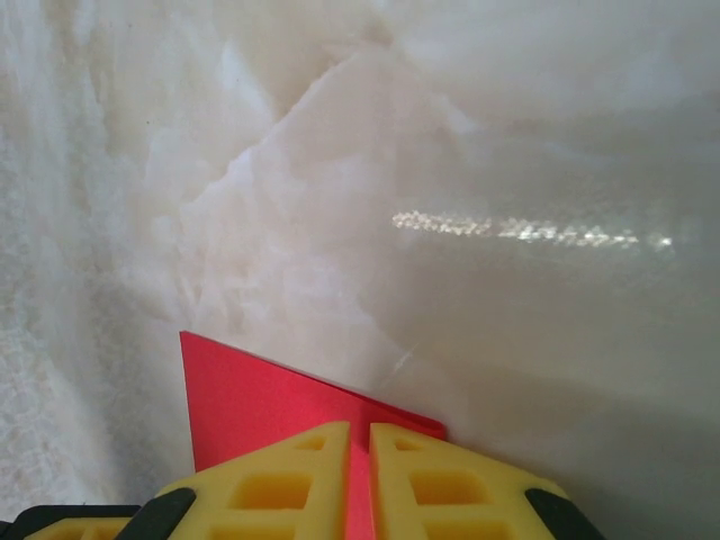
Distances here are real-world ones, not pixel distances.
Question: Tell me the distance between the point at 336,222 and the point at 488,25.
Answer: 44 mm

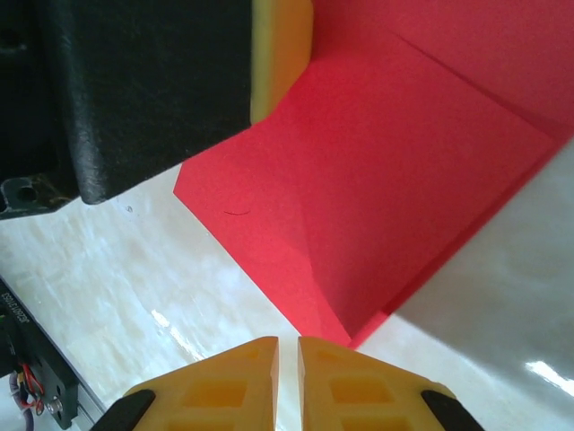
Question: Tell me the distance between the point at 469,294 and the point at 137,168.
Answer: 83 mm

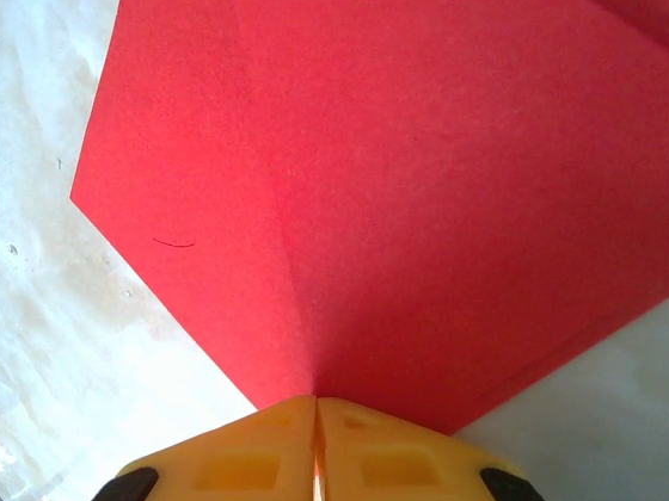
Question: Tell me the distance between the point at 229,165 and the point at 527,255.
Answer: 51 mm

